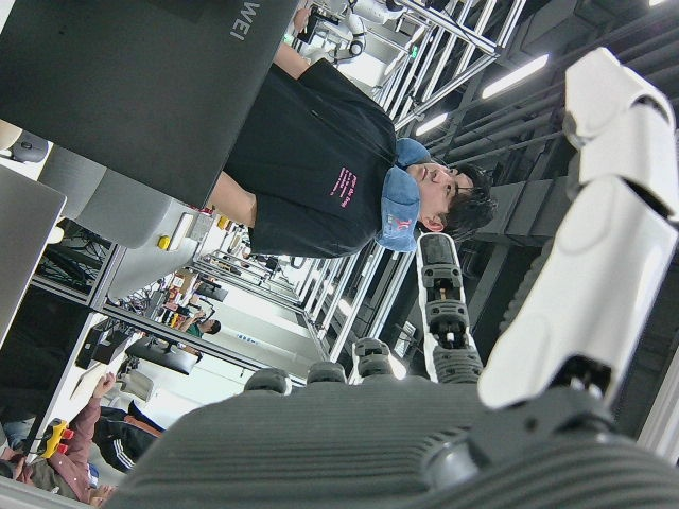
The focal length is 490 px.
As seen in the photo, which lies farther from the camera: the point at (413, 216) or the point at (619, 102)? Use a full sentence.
Between the point at (619, 102) and the point at (413, 216), the one that lies farther from the camera is the point at (413, 216).
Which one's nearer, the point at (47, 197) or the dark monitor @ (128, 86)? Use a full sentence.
Depth-wise, of the point at (47, 197) and the dark monitor @ (128, 86), the nearer is the dark monitor @ (128, 86).
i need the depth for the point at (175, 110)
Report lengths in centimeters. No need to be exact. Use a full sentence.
As far as I can tell, the point at (175, 110) is 61 centimetres from the camera.
